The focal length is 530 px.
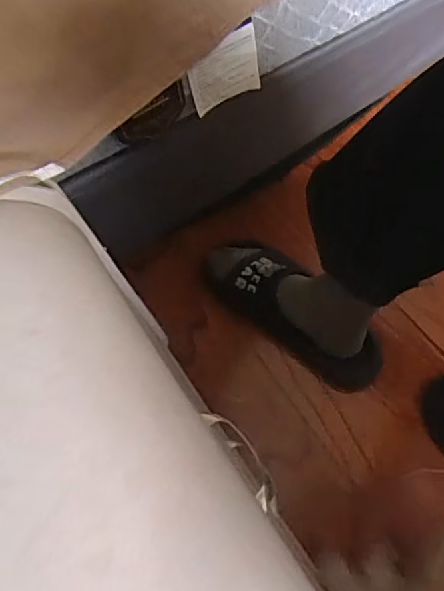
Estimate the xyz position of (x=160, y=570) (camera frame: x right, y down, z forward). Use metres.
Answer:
(-0.023, 0.114, 0.267)

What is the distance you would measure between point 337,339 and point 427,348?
0.14 m

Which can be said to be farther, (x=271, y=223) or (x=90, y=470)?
(x=271, y=223)

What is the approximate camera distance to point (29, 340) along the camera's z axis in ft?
1.05

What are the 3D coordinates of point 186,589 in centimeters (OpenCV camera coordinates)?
(-1.2, 12.0, 26.4)

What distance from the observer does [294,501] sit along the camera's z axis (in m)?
0.66

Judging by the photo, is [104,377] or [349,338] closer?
[104,377]

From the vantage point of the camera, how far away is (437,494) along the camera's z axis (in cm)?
63.5

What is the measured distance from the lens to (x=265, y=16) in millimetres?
472

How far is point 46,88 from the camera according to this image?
15.31 inches

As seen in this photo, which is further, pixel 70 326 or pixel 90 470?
pixel 70 326

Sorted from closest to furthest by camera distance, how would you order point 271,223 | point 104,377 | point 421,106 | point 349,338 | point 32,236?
point 104,377, point 32,236, point 421,106, point 349,338, point 271,223

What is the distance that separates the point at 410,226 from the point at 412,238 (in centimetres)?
1.5

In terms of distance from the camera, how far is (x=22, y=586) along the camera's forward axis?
0.27m

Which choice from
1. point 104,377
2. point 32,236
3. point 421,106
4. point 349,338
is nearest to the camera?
point 104,377

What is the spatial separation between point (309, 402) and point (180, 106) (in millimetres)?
411

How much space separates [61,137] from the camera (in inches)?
16.24

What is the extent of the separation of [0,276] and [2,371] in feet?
0.19

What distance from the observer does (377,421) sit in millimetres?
695

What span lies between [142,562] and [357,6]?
1.734 feet

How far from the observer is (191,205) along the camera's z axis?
68.7 cm

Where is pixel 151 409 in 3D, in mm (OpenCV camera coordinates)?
(-35, 57, 316)

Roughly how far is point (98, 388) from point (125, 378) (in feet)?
0.05
